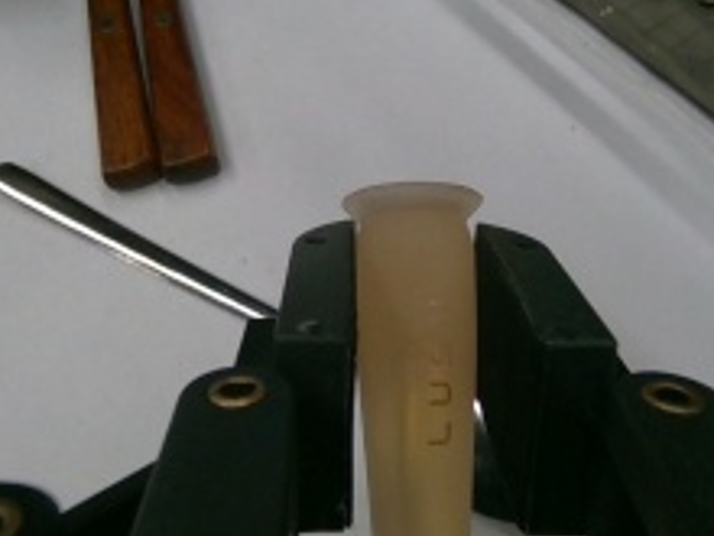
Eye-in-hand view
### Give me the depth of the beige plastic-handled utensil at (x=413, y=375). No need to be exact.
about 8 cm

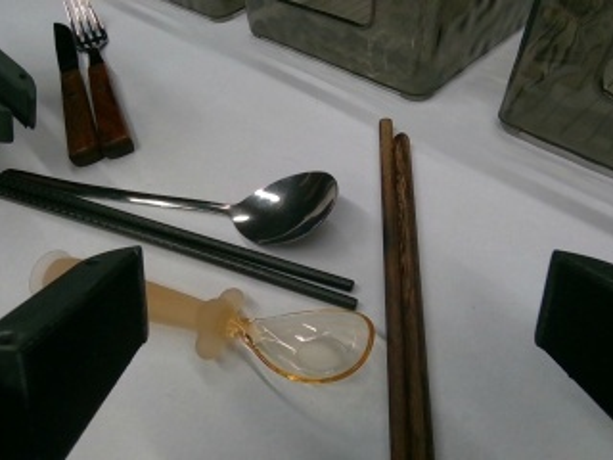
### Give me the depth of the amber plastic spoon at (x=305, y=345). No need to be exact.
about 14 cm

